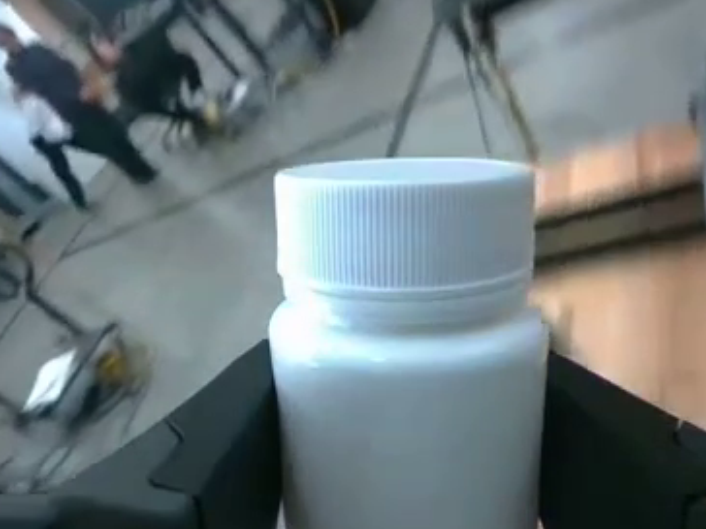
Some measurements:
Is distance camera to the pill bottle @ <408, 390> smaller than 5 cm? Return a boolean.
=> false
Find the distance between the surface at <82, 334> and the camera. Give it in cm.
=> Close to 295.6 cm.
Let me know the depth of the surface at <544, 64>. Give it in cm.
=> 268.4 cm.
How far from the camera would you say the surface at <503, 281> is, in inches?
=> The camera is 3.1 in from the surface at <503, 281>.
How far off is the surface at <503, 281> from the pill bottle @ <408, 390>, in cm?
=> Close to 1.8 cm.
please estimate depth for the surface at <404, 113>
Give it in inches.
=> Close to 124.9 in.
